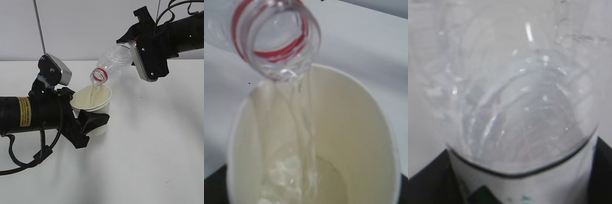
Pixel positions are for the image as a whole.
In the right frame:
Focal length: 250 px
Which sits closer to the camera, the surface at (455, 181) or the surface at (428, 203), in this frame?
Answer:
the surface at (428, 203)
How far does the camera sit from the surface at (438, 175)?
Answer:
8.4 cm
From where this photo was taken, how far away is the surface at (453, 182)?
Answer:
8.9 cm
